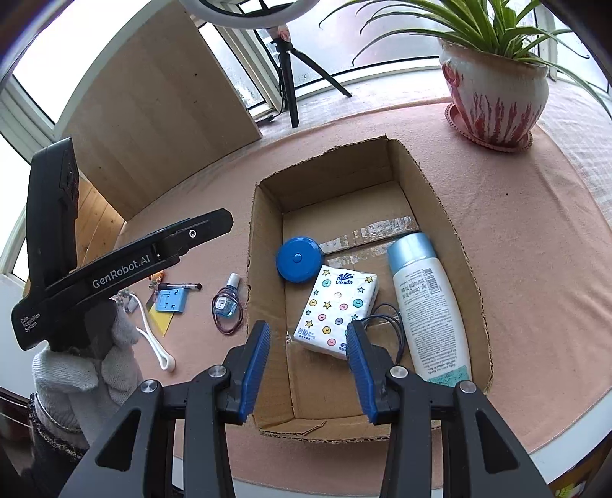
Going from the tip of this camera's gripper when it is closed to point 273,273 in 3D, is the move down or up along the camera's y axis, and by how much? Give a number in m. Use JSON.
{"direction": "up", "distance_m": 0.029}

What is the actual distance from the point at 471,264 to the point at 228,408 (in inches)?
8.89

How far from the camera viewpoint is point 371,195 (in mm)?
258

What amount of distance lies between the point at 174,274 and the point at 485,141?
527 millimetres

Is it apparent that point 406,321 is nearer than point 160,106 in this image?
Yes

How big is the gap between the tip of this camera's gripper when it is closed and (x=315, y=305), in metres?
0.07

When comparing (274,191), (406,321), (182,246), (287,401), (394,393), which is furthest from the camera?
(274,191)

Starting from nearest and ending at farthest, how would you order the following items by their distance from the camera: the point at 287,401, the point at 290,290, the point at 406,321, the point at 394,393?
the point at 394,393 < the point at 406,321 < the point at 287,401 < the point at 290,290

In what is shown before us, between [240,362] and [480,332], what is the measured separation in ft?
0.46

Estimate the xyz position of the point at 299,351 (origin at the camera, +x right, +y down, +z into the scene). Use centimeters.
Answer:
(-0.7, 8.1, 21.5)

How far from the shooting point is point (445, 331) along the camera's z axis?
0.14 meters

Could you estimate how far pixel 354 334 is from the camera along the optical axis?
4.12 inches

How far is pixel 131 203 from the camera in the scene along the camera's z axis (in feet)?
1.81

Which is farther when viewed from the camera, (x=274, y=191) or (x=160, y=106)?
(x=160, y=106)

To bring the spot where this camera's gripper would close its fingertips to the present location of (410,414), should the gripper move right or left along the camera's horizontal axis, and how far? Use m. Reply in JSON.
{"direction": "right", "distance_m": 0.030}

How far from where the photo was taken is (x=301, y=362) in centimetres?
20.9

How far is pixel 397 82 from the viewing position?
37.5 centimetres

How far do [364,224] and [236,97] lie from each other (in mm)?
370

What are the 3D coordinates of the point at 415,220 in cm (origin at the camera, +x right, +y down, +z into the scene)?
(11.1, -4.6, 22.2)

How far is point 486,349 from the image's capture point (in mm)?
108

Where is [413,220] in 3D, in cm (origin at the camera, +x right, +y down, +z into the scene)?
(11.0, -4.7, 22.4)

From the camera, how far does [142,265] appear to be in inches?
4.06

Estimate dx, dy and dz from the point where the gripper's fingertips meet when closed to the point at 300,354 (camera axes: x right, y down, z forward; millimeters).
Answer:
(-7, 47, 84)

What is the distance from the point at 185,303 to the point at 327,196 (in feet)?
0.82

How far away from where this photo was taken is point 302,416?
0.612 ft

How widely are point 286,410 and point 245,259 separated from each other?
191 millimetres
